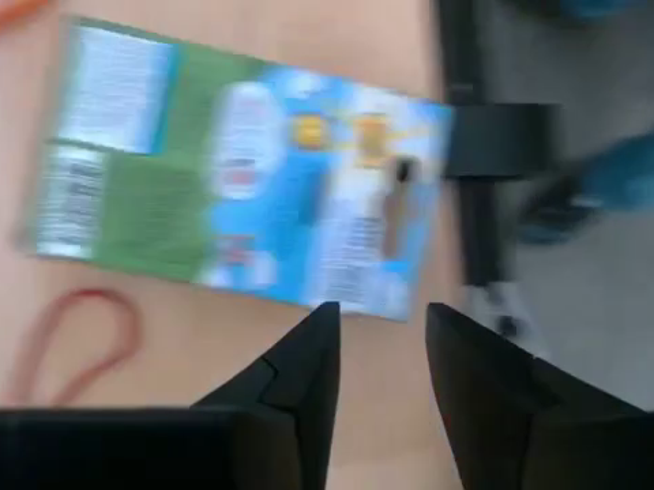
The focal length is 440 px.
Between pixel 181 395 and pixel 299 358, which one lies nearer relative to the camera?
pixel 299 358

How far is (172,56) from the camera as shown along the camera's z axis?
132 millimetres

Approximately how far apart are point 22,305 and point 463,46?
0.185 metres

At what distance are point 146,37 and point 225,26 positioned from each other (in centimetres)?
3.5

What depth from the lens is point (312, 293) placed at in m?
0.136

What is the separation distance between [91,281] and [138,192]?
4.8cm

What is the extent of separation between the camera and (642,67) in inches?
25.05

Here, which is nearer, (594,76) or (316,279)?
(316,279)

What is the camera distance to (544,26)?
24.73 inches

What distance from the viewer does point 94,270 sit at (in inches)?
6.27

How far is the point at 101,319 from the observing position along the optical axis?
0.160 metres

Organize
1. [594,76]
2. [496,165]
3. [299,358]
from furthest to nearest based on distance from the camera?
[594,76]
[496,165]
[299,358]

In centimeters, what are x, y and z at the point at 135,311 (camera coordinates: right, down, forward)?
(-6.9, 2.4, 16.1)

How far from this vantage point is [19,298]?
0.158 meters

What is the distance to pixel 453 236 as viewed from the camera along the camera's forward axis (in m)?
0.165

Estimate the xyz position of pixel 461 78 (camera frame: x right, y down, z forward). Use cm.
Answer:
(5.0, -6.2, 16.2)

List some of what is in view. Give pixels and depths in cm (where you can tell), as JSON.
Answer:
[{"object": "red rubber band", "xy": [76, 346]}, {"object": "green-white box", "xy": [233, 189], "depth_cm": 13.3}]

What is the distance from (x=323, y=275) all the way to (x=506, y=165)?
0.078m
